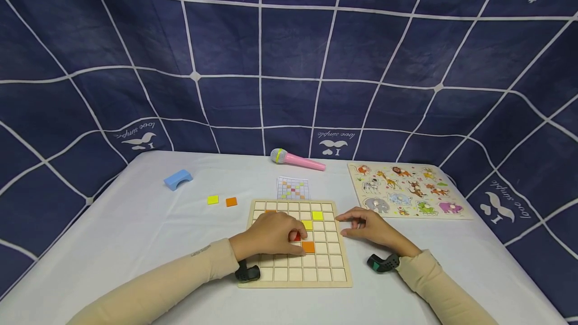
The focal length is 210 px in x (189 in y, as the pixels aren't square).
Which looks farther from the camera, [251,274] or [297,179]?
[297,179]

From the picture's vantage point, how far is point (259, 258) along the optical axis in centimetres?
43.5

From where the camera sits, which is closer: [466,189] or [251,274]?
[251,274]

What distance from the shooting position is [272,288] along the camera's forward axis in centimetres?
39.4

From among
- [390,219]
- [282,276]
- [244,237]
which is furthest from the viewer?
[390,219]

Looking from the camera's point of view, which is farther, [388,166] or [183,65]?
[388,166]

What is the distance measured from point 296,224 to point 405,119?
0.448 metres

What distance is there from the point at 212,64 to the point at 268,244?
1.508 feet

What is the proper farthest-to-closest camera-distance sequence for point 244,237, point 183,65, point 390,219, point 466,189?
point 466,189
point 390,219
point 183,65
point 244,237

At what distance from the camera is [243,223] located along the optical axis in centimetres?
49.9

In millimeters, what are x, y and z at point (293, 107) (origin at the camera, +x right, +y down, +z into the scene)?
(2, -171, 583)

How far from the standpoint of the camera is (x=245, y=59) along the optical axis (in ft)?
1.626

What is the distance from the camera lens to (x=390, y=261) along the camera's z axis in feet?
1.358

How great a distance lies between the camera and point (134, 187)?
557 mm

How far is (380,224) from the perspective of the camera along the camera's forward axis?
17.84 inches

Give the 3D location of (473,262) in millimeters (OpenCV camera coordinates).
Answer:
(385, 237, 442)

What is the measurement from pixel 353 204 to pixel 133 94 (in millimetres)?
662

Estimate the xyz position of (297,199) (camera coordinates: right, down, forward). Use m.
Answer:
(0.014, 0.111, 0.567)

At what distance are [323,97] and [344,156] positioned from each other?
24.3cm

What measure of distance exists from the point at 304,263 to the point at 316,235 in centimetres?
7.6

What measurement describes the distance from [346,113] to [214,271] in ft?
1.710

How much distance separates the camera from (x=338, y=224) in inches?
19.94

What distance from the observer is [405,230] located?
1.648 ft
